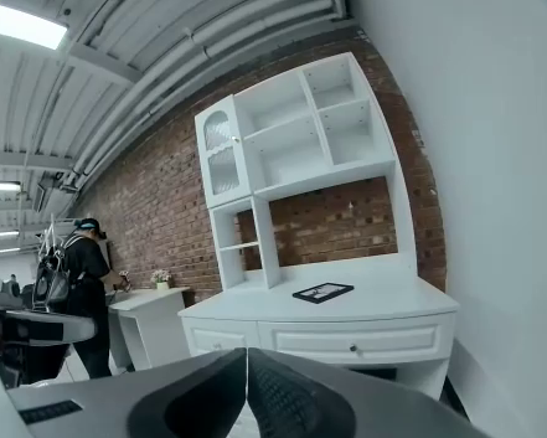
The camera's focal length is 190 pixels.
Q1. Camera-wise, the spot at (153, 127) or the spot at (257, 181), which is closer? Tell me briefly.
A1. Going with the spot at (257, 181).

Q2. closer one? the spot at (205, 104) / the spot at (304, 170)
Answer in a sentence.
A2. I'd say the spot at (304, 170).

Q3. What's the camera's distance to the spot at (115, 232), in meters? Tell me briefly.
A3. About 1.95 meters.

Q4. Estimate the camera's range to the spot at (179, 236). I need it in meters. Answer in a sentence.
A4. The spot at (179, 236) sits about 1.55 meters away.

